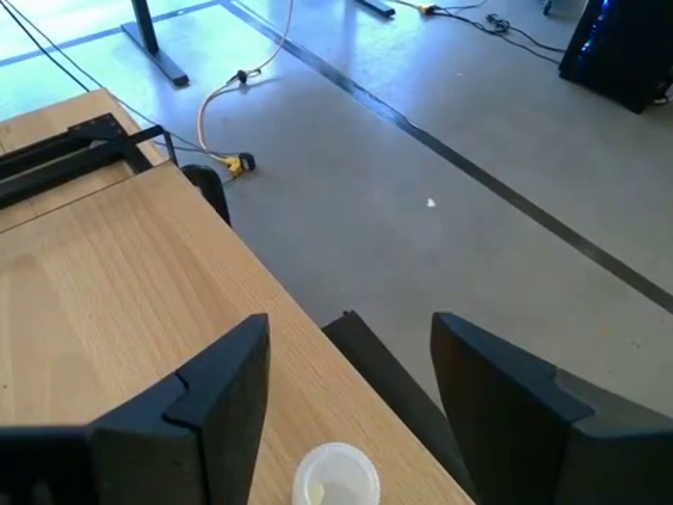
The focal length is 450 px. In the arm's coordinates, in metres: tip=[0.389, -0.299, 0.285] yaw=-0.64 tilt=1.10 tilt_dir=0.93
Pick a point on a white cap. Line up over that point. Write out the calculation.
White cap: at (335, 481)
Going straight down, the gripper lands at: (340, 451)
Gap right in the picture ≈ -0.003 m
Gap up in the picture ≈ -0.010 m
Picture right, in the arm's axes = (cos(yaw), sin(yaw)) = (cos(-0.64), sin(-0.64)) = (0.802, -0.597)
Picture up, in the arm's axes = (-sin(yaw), cos(yaw)) = (0.597, 0.802)
Move = gap right × picture right + gap up × picture up = -0.003 × (0.802, -0.597) + (-0.010) × (0.597, 0.802) = (-0.008, -0.006) m
Target = tip + move = (0.389, -0.299) + (-0.008, -0.006) = (0.381, -0.305) m
Length of the move = √((-0.008)² + (-0.006)²) = 0.010 m
Lined up before moving (within 0.02 m)? 0.010 < 0.02, so yes
